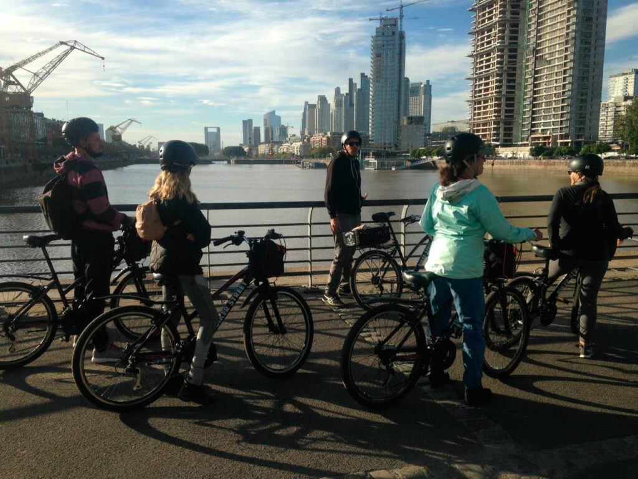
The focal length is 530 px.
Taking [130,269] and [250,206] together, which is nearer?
[130,269]

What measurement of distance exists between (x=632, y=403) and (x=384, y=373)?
1.67 metres

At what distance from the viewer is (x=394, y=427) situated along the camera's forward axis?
3.18 metres

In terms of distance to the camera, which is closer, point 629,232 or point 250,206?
point 629,232

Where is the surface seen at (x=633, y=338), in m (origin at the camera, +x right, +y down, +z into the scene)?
(2.82, 0.89, 4.72)

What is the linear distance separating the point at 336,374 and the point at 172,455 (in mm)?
1437

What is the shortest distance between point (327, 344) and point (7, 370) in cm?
250

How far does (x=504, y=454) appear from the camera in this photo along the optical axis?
288cm

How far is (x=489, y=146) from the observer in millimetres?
3959

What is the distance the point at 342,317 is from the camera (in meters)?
5.32

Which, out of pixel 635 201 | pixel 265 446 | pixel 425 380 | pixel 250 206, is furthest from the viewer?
pixel 635 201

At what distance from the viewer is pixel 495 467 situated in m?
2.76

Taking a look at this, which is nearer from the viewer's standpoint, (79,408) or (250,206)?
(79,408)

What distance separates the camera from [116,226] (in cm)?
402

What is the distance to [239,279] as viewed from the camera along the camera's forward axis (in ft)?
12.7

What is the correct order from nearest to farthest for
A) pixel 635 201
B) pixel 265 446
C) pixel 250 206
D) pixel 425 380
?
pixel 265 446 → pixel 425 380 → pixel 250 206 → pixel 635 201

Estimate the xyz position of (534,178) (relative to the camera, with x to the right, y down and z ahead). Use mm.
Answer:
(30125, -8588, 73688)

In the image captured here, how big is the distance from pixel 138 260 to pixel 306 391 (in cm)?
183

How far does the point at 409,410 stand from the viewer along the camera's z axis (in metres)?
3.40

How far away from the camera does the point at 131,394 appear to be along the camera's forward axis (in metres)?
3.39

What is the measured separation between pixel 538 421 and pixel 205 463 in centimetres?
201

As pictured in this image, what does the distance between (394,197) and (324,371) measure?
1361 inches

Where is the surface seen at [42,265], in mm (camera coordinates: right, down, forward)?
(-8118, 760, 15469)
